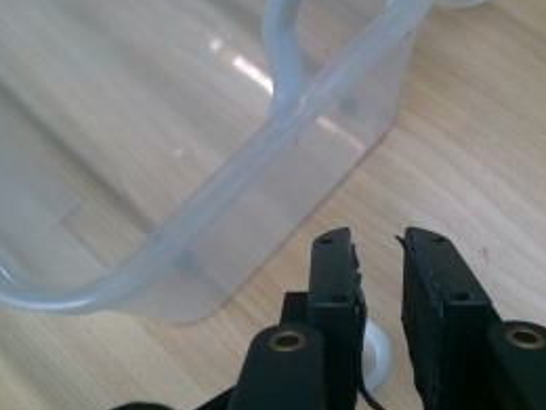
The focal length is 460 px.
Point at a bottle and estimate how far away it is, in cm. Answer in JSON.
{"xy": [376, 352], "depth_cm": 21.3}
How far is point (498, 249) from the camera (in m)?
0.229
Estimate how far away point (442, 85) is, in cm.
25.5
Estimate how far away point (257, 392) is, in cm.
5.9
